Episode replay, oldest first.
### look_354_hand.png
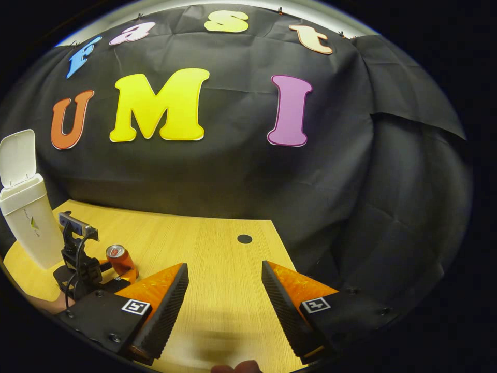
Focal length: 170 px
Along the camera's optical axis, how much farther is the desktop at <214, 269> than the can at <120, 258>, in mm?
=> 150 mm.
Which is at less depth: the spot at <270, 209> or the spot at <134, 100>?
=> It's the spot at <134, 100>.
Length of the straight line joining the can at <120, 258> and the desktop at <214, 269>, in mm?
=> 251 mm
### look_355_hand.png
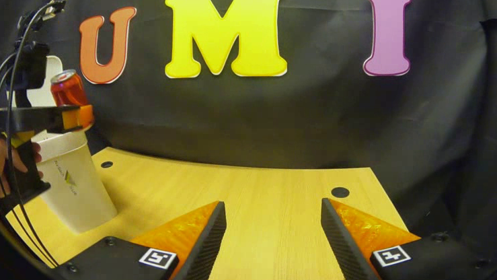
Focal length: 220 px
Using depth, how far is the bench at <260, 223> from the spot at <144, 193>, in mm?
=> 353 mm or so.
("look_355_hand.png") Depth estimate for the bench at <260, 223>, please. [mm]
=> Around 487 mm.
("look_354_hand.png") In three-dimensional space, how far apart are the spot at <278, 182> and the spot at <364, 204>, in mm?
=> Roughly 431 mm.
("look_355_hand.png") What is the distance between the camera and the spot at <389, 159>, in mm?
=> Close to 599 mm.
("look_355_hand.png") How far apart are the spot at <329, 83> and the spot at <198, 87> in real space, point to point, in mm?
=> Best guess: 363 mm.
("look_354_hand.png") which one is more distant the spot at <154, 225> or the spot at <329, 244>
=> The spot at <329, 244> is the more distant one.
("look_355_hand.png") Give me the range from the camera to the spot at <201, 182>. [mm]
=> About 653 mm from the camera.
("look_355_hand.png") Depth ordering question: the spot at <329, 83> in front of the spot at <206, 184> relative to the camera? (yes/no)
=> yes
